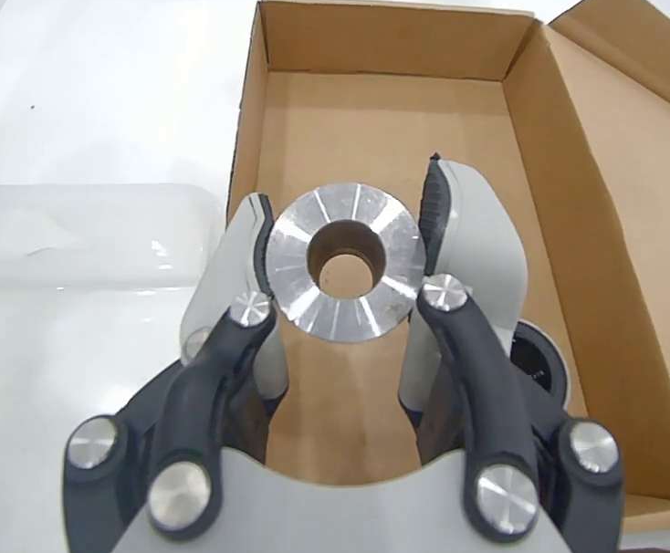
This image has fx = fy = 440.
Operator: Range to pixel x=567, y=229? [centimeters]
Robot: about 27.4 centimeters
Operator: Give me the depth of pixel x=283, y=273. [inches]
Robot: about 4.4 inches
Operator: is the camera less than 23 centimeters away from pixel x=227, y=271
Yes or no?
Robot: yes
